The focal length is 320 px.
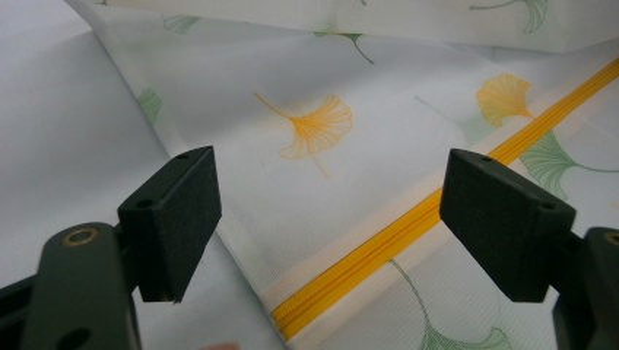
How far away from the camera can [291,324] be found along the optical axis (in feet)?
0.399

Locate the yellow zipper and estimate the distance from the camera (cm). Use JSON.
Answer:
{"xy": [408, 234], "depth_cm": 14.6}

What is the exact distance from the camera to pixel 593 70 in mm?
224

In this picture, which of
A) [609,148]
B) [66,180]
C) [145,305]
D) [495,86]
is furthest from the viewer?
[495,86]

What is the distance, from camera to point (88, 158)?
0.160 meters

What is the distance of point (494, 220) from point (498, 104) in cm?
14.5

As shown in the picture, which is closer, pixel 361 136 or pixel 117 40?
pixel 361 136

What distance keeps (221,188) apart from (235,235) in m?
0.026

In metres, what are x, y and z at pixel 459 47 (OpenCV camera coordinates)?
(0.112, -0.096, 0.236)

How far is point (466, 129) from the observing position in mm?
183

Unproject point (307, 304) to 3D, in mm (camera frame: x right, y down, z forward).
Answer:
(-1, 51, 126)

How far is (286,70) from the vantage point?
20.4cm

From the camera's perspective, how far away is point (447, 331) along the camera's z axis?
123 millimetres

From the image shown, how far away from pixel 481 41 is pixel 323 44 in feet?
0.402

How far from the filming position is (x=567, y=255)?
0.070 meters

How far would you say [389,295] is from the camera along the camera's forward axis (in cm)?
13.0

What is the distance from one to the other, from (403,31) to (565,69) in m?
0.118

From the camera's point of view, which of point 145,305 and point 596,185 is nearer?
point 145,305
